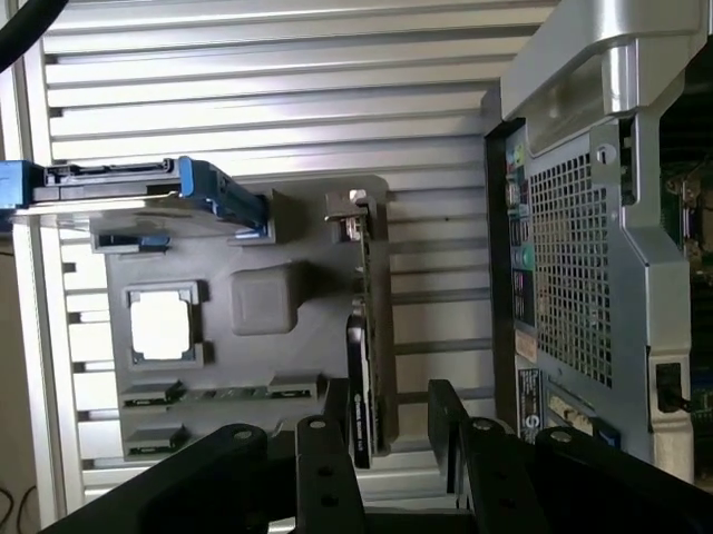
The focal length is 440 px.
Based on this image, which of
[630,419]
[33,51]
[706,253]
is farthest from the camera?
[33,51]

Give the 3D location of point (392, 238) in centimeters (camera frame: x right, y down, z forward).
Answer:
(2.9, -2.6, 34.1)

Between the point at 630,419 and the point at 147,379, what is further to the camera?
the point at 147,379

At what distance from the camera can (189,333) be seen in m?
0.326

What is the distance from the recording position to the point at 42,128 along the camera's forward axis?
1.123 feet

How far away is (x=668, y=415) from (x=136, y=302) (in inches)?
13.01

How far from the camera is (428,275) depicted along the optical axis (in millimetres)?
342

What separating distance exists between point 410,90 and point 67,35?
273 mm

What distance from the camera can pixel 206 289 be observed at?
13.23 inches

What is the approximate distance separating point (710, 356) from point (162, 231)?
40.2cm

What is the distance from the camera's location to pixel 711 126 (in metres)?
0.311

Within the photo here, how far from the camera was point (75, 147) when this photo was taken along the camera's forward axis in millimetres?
344

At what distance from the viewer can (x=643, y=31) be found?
16.5 cm

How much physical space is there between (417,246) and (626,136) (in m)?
0.175

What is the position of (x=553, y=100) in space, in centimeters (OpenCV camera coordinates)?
(11.1, -9.7, 24.5)

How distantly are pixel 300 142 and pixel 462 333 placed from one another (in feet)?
0.638

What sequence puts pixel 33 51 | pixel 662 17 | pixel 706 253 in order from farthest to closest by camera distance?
pixel 33 51
pixel 706 253
pixel 662 17

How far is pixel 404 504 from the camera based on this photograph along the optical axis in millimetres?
348

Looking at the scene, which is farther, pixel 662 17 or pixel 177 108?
pixel 177 108

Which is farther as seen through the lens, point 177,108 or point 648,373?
point 177,108

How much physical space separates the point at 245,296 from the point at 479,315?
0.682 ft

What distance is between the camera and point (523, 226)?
0.963 feet

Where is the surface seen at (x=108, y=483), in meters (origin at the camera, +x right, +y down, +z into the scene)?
(-0.200, 0.171, 0.350)
